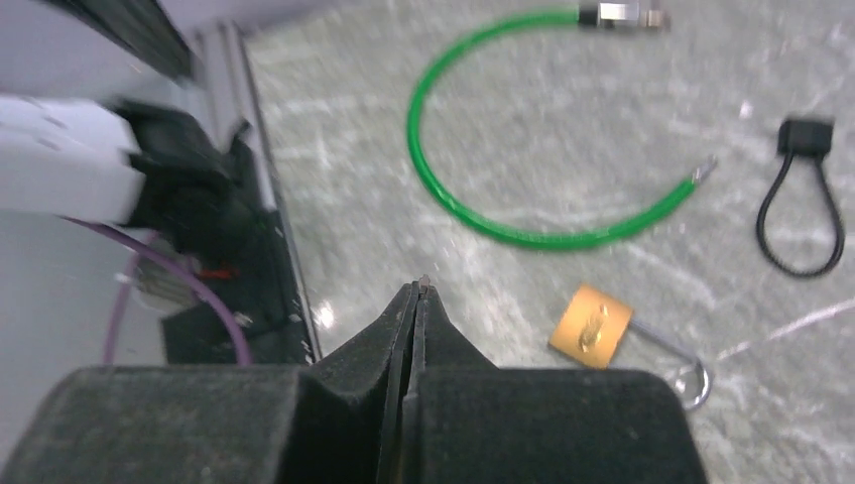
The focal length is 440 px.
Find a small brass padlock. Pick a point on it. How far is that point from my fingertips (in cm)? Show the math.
Where the fingertips would meet: pixel (418, 295), depth: about 14.9 cm
Small brass padlock: pixel (586, 338), depth: about 33.0 cm
Ahead = object depth - fingertip depth = 33.0 - 14.9 = 18.1 cm
Right of the fingertips: about 12.0 cm
Down from the fingertips: about 5.6 cm
Distance = sqrt(ahead^2 + right^2 + down^2) = sqrt(18.1^2 + 12.0^2 + 5.6^2) = 22.4 cm
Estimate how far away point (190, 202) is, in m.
0.30
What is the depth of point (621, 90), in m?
0.42
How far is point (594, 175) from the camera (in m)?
0.40
